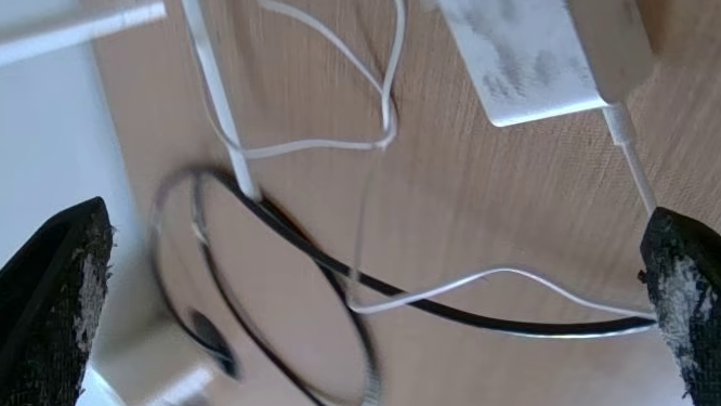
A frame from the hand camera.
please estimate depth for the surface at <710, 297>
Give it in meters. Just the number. 0.098
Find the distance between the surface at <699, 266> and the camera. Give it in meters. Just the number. 0.101
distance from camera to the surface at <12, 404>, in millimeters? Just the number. 74
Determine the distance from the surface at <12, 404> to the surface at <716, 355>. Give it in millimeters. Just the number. 90
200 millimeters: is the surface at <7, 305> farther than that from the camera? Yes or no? No
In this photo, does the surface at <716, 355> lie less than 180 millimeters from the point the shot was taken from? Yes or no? Yes
